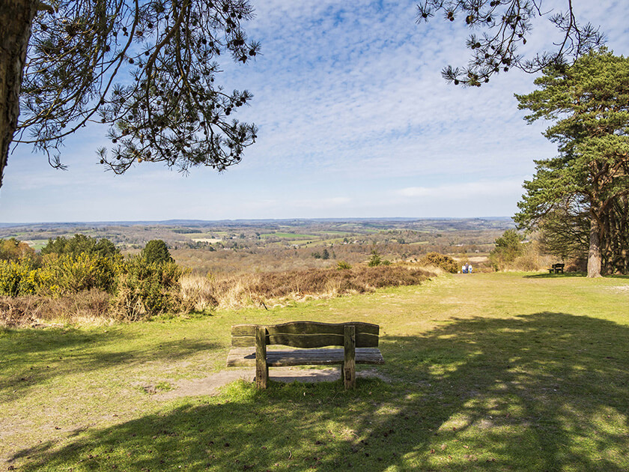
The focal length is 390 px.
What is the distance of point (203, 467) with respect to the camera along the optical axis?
291 cm

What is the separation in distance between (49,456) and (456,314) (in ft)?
30.4

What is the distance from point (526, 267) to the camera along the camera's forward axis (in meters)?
30.0

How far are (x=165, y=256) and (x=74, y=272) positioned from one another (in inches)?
801

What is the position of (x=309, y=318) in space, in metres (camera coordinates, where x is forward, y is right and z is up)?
(9.90, -0.13, -2.07)

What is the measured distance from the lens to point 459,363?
5684 mm

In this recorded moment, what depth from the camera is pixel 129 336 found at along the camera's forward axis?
815 cm

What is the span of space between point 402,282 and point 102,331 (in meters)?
11.5

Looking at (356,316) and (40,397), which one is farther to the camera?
(356,316)

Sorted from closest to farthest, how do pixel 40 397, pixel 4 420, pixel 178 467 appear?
pixel 178 467, pixel 4 420, pixel 40 397

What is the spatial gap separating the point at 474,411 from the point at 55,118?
18.0 ft

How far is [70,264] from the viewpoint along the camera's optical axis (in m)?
10.3

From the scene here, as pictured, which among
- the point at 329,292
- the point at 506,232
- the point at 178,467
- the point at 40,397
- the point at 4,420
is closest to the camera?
the point at 178,467

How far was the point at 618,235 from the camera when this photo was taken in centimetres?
2292

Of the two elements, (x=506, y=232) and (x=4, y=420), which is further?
(x=506, y=232)

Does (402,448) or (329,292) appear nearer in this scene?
(402,448)

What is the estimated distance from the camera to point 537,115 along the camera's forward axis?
19490 mm

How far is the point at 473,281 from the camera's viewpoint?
1948 centimetres

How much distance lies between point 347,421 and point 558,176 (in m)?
19.5

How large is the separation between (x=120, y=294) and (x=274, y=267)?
867 inches

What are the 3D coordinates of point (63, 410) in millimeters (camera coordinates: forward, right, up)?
(4053, -2661, -1843)

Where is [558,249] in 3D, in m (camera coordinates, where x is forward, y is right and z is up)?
(25.43, 15.39, -0.83)

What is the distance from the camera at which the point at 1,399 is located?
14.2ft
